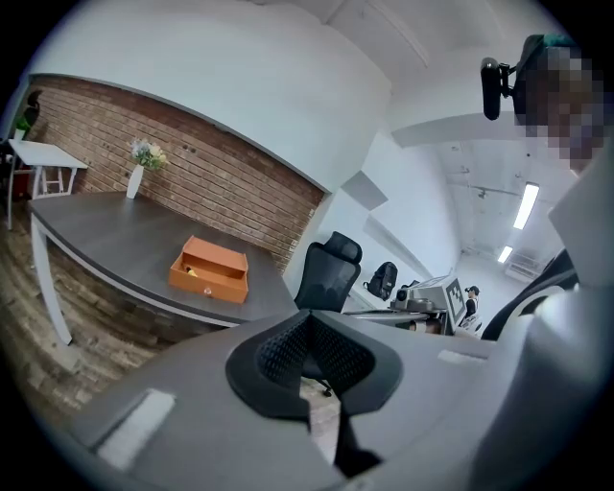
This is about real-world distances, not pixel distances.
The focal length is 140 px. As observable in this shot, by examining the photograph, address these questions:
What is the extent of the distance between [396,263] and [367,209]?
4.285 feet

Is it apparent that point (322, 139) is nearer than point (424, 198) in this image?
Yes

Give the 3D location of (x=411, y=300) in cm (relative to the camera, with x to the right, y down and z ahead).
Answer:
(15.1, 8.2, 17.9)

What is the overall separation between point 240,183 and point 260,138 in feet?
1.141

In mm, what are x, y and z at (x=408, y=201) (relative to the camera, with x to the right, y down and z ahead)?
(1298, -562, 1625)

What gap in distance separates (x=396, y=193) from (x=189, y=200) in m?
2.021

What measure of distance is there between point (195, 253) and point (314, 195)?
102.7 cm

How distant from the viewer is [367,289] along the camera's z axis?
1.596 meters

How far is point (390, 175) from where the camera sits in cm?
106.1

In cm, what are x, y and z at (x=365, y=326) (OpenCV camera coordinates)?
(3.6, 5.1, 8.1)

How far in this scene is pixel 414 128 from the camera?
781mm

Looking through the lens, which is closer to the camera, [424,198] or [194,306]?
[194,306]

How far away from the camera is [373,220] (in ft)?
4.858

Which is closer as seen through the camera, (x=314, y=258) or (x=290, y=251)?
(x=314, y=258)

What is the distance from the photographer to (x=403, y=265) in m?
2.155

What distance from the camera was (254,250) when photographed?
39.76 inches

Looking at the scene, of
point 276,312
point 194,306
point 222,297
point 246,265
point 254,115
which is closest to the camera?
point 194,306

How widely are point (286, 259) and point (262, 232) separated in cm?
33.2

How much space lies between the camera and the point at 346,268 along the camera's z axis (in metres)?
1.168

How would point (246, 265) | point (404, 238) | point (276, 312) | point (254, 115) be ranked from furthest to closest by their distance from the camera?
1. point (404, 238)
2. point (254, 115)
3. point (246, 265)
4. point (276, 312)

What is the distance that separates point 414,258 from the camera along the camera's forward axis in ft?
6.863

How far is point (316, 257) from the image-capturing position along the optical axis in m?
1.056

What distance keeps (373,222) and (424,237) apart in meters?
1.292
